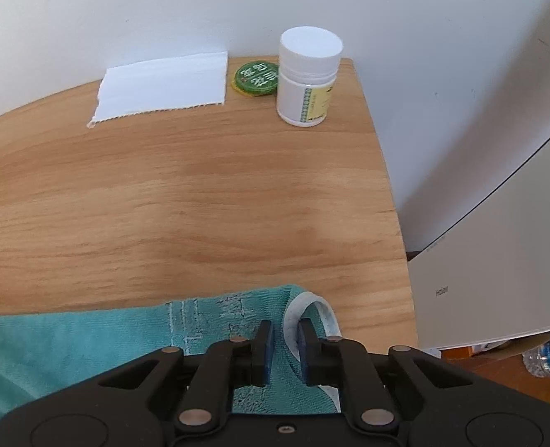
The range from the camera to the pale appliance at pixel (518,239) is 25.4 centimeters.
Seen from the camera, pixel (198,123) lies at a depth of 22.3 centimeters.
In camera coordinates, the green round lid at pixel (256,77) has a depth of 23.2 centimeters.
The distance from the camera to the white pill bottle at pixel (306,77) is 18.2 centimeters.
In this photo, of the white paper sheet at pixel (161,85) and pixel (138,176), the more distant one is the white paper sheet at pixel (161,85).
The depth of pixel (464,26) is 21.0 centimeters.
